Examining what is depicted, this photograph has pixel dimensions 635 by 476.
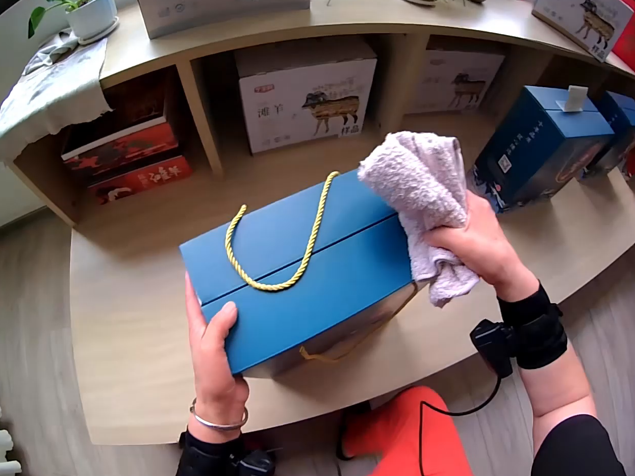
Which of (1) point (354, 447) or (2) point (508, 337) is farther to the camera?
(1) point (354, 447)

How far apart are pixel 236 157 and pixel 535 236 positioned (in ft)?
2.91

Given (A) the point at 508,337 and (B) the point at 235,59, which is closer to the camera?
(A) the point at 508,337

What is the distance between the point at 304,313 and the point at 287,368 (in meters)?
0.36

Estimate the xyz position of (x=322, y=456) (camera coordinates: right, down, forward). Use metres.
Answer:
(0.009, 0.696, 0.816)

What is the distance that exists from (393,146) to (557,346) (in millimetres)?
272

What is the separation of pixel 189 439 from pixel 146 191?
698 mm

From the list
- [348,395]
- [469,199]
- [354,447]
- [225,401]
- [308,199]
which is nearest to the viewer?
[225,401]

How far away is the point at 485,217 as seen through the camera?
286 millimetres

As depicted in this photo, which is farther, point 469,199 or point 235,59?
point 235,59

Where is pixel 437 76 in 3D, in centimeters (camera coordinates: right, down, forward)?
(33.6, -45.7, 75.4)

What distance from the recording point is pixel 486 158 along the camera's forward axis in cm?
73.7

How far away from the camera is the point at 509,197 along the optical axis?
688 mm

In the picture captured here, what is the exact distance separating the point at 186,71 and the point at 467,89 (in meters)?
0.84

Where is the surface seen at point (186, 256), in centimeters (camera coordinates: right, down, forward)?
(-14.1, 2.0, 31.6)

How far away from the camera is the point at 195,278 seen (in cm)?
30.8

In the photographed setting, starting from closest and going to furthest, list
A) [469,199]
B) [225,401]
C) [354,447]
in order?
1. [225,401]
2. [469,199]
3. [354,447]

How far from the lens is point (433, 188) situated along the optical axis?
0.27m

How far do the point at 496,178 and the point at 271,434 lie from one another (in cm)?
95.1

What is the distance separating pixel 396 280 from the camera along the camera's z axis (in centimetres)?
32.3

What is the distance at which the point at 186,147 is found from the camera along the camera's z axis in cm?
78.9

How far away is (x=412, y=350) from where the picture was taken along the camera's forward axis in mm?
620

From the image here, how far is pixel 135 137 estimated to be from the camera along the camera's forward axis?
1.912 ft
